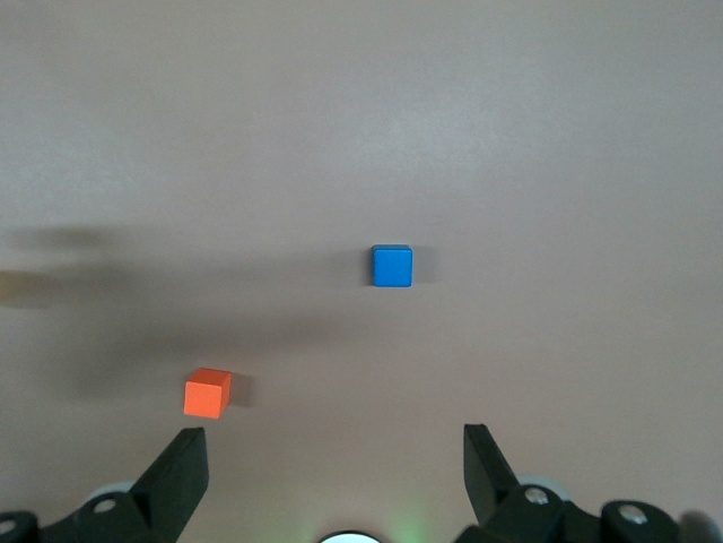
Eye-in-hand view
- est. distance the spot at 231,501 to the spot at 71,92 (m): 0.63
- depth order the spot at 231,501 vs the spot at 259,57 - farther: spot at 231,501
- depth of the spot at 462,352 (m): 0.64
- the spot at 71,92 z distance from camera (m): 0.57
- the spot at 507,162 depth from viewpoint (m): 0.59
- real distance the spot at 462,352 to the spot at 332,437 (m): 0.24
- the spot at 490,390 camera distance (m): 0.65
- estimated 3D distance, the spot at 259,57 to the spot at 490,390 (m): 0.57
